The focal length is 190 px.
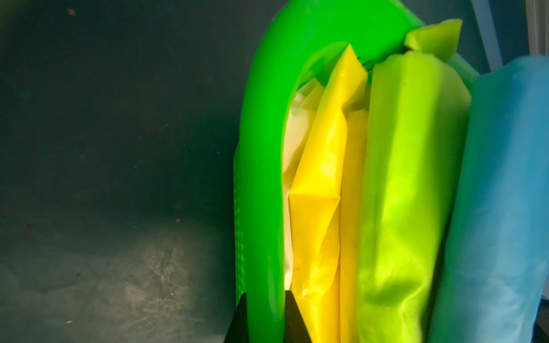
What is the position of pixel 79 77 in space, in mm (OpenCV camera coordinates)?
(-102, -51, 102)

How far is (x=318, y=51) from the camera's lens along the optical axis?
2.90 inches

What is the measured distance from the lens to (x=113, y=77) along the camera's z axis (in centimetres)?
11.0

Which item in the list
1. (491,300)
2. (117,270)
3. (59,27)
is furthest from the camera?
(117,270)

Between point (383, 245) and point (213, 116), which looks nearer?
point (383, 245)

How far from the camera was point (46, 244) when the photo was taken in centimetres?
10.3

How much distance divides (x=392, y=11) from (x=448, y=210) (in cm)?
8.5

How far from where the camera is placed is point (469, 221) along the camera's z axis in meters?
0.077

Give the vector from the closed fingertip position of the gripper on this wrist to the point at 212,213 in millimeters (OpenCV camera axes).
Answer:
(-46, -25, 52)

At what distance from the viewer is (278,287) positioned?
6.1 centimetres

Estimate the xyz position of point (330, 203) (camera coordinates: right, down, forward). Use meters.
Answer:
(0.027, 0.011, 0.087)

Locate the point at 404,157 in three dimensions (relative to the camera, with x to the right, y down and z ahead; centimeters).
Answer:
(5.5, -0.8, 8.0)

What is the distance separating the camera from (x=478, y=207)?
2.99 inches

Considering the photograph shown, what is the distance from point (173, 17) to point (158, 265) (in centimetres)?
15.3

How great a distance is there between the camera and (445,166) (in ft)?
0.272

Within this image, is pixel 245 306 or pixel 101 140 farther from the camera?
pixel 101 140

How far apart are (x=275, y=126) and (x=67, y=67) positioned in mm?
120

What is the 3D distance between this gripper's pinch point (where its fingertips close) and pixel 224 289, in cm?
8.3

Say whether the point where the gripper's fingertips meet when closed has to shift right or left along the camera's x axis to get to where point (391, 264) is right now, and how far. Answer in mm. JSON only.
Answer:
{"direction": "right", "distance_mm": 50}

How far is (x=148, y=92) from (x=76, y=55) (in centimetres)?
3.4

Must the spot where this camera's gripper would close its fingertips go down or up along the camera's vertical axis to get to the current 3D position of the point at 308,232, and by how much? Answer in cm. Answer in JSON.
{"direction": "up", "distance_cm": 2.7}

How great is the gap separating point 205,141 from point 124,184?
0.055 meters

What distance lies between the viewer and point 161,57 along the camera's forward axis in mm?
121

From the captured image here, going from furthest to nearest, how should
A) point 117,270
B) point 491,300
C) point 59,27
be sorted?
point 117,270, point 59,27, point 491,300

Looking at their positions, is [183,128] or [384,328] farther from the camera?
[183,128]

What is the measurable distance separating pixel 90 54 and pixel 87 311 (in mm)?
139

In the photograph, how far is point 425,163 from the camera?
0.082 metres
